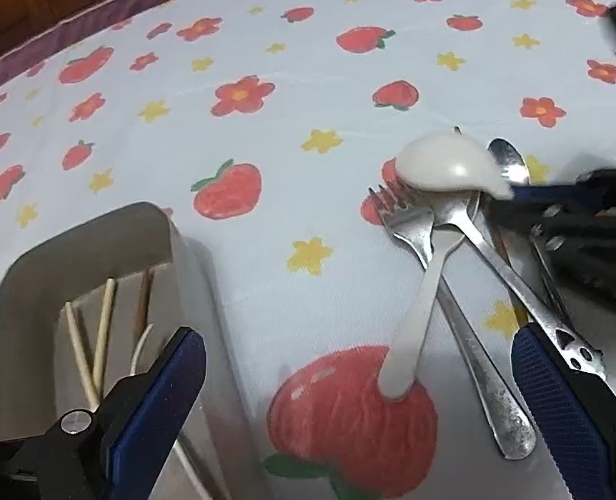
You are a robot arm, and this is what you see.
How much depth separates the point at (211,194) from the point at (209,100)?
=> 6.5 cm.
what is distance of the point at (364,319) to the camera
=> 22.1 cm.
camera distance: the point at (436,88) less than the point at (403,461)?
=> Nope.
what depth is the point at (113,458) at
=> 7.2 cm.
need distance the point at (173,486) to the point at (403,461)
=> 11.1 cm.
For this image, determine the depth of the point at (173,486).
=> 18.8 cm.
